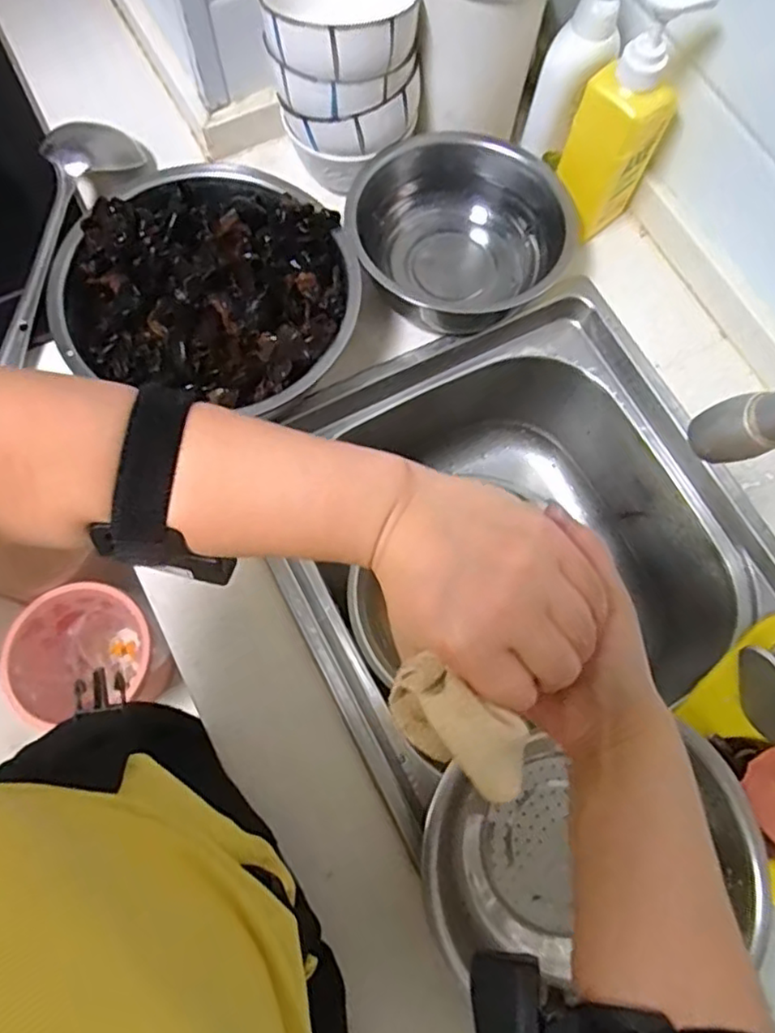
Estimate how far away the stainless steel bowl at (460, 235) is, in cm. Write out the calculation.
Edge pixels: (344, 233), (578, 233)
Actual size: about 21.9 cm
Size in the image = 578 - 344 = 234 px
Focal length: about 630 px
Distance from the camera = focal length * actual size / size in the image = 630 * 21.9 / 234 = 59.0 cm
